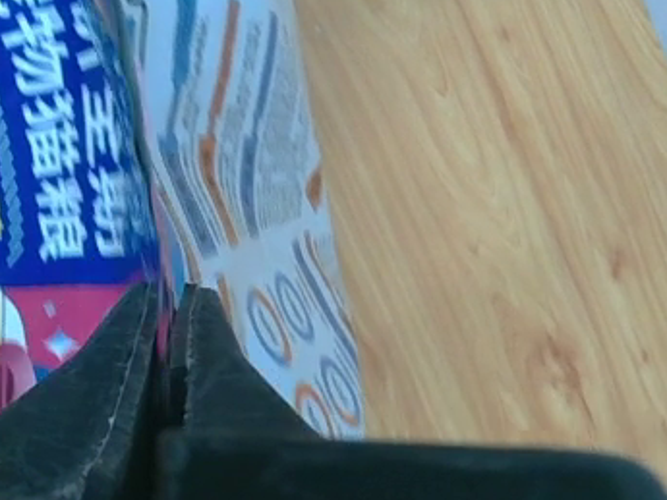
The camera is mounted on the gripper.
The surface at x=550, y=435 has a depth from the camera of 499 millimetres.
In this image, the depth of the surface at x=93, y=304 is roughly 188 millimetres.
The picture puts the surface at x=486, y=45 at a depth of 485 millimetres.
